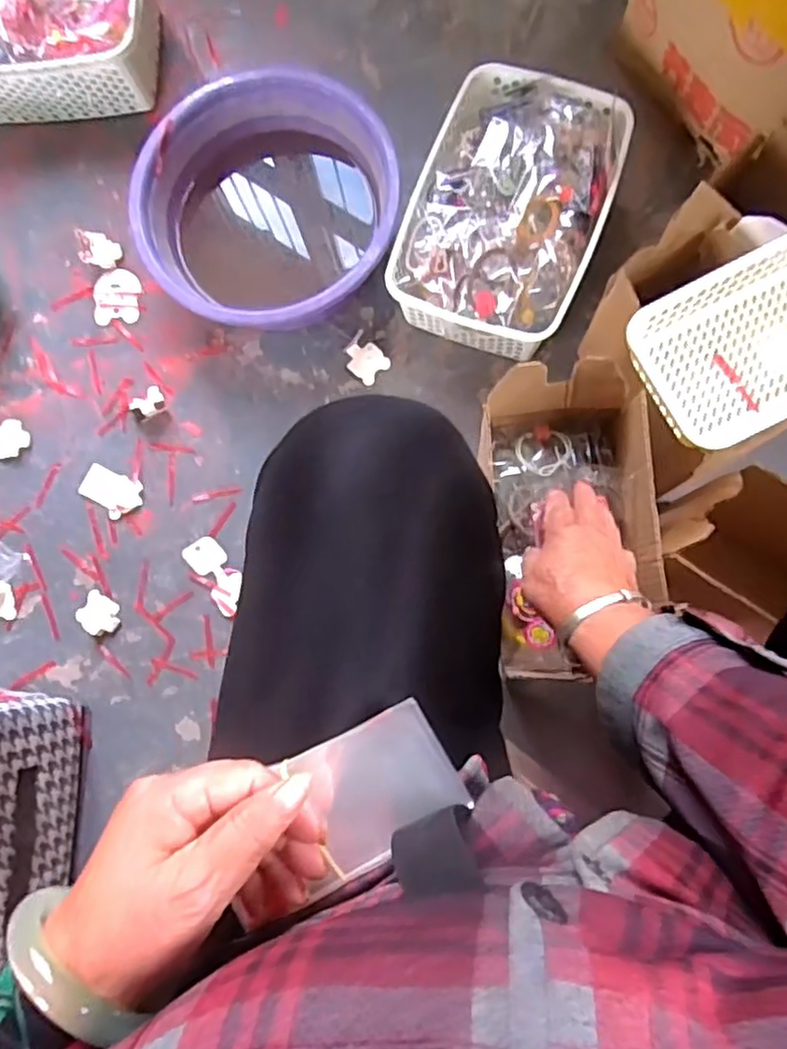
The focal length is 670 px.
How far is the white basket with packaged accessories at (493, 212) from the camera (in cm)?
75.2
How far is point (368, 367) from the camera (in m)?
0.793
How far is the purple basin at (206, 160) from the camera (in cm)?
77.9
